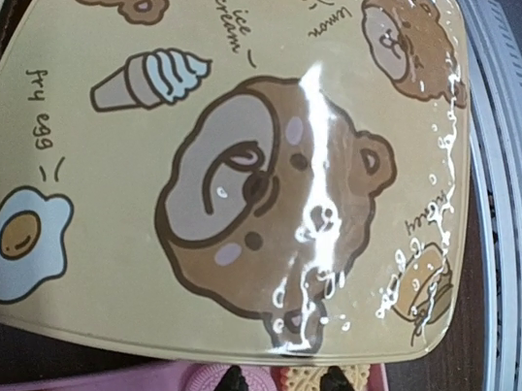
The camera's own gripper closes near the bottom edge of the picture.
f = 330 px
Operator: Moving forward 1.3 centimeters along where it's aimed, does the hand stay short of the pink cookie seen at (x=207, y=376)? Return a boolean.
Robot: true
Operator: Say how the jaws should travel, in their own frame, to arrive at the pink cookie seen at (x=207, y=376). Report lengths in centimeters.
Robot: 3.6 centimeters left / 3.9 centimeters down / 2.9 centimeters forward
